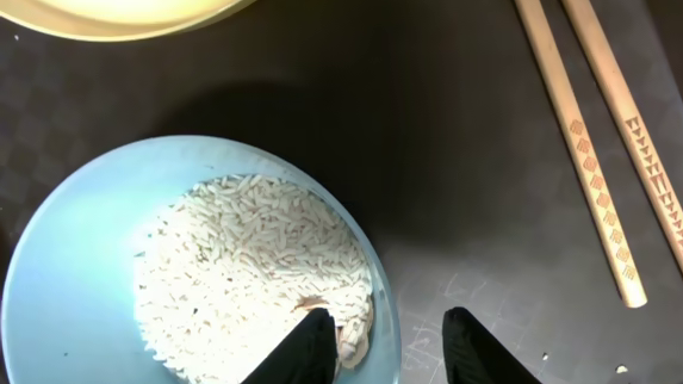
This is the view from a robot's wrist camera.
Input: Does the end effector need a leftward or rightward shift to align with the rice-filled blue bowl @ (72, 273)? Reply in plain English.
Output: Hmm, left.
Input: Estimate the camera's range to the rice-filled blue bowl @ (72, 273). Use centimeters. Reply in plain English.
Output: 13.2 centimeters.
